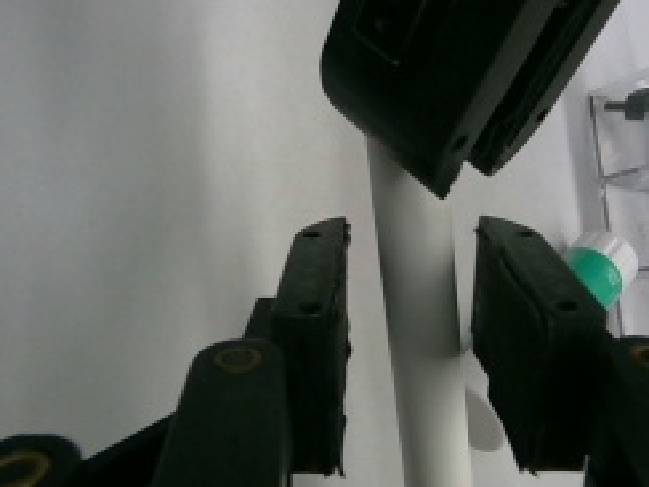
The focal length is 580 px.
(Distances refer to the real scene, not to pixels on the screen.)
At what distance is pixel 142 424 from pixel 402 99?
0.10 m

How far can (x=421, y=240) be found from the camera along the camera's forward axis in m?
0.08

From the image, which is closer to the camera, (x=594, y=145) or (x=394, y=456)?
(x=394, y=456)

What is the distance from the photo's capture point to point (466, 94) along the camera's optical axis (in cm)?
6.6

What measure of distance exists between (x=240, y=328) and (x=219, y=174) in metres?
0.04

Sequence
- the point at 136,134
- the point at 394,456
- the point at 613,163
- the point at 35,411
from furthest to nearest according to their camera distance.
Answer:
the point at 613,163 → the point at 394,456 → the point at 136,134 → the point at 35,411

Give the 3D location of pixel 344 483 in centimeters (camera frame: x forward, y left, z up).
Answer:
(15.7, -0.6, -6.4)

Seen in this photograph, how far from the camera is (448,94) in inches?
2.68

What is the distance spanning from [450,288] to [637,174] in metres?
0.19

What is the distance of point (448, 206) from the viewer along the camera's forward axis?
0.08 meters

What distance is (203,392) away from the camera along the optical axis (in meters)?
0.06

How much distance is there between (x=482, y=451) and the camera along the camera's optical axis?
185mm

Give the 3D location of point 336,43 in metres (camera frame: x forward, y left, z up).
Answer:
(0.076, -0.002, 0.027)

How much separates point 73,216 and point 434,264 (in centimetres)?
8.9

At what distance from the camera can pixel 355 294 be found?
169 mm

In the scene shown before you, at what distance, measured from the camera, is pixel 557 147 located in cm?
23.4

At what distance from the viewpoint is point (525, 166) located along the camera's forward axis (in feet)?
0.73

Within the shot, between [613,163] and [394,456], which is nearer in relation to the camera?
[394,456]

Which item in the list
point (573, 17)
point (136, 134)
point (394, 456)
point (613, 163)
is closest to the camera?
point (573, 17)

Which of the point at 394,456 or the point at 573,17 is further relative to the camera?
the point at 394,456

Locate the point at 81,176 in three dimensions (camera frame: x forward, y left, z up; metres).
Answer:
(0.135, 0.055, 0.015)

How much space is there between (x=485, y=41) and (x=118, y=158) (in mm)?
102
